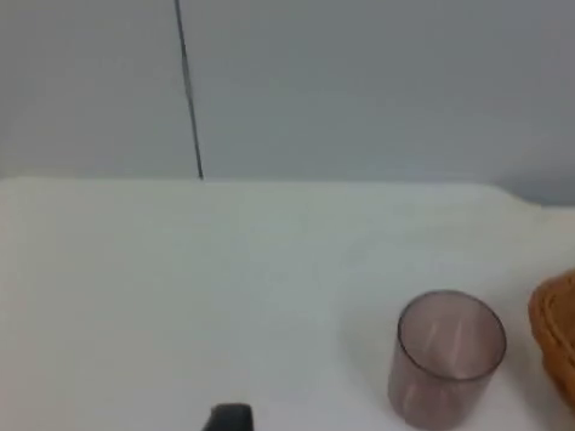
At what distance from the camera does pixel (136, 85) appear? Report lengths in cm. 62.5
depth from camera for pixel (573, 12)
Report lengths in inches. 23.1
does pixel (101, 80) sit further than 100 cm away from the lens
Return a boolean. False
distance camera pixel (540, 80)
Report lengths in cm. 63.6
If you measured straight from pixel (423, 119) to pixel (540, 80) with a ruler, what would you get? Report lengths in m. 0.099
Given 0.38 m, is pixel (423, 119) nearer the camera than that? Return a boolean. False
